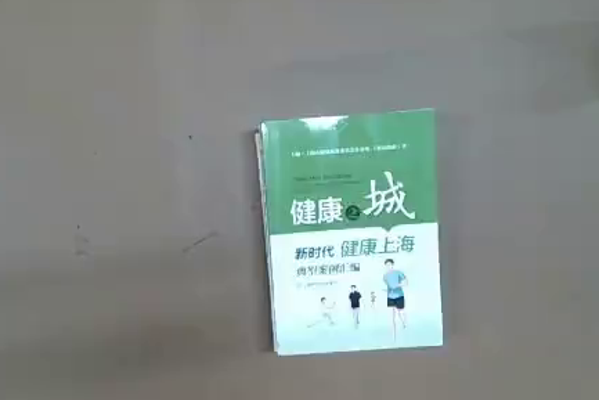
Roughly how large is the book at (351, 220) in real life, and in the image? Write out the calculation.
Actual span: about 23.8 cm
Opposite edges: (344, 116), (360, 349)
Span in pixels = sqrt((360 - 344)^2 + (349 - 116)^2) = 234 px
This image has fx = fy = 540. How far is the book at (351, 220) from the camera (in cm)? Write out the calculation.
Distance = focal length * actual span / span in pixels = 540 * 23.8 / 234 = 54.9 cm
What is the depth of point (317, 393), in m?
0.607
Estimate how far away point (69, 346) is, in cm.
59.9
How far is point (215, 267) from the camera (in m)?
0.589
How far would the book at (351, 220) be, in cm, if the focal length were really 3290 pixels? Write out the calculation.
Distance = focal length * actual span / span in pixels = 3290 * 23.8 / 234 = 334.6 cm
